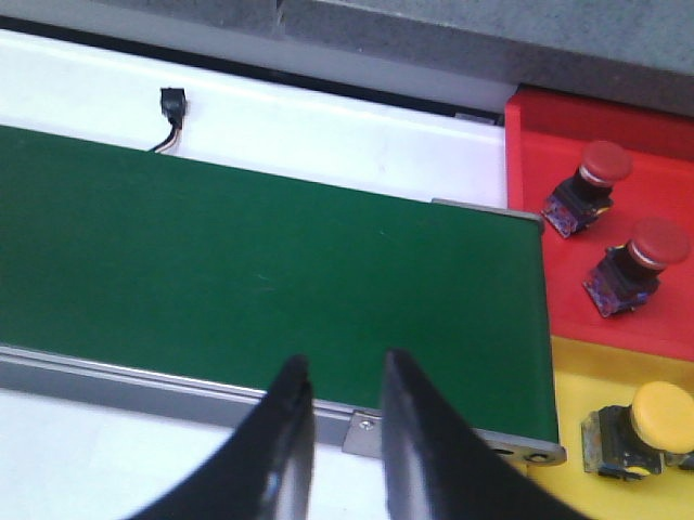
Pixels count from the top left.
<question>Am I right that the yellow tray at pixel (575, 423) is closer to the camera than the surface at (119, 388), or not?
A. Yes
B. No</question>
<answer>B</answer>
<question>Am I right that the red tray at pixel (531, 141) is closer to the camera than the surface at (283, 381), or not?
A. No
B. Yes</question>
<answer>A</answer>
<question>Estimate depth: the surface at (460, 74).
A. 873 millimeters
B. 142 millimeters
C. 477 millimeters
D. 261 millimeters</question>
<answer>C</answer>
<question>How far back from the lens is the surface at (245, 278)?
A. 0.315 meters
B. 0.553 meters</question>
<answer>A</answer>
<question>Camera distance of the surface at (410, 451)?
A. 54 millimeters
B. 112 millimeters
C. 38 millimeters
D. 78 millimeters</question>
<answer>D</answer>
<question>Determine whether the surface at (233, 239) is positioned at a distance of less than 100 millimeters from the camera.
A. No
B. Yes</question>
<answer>A</answer>
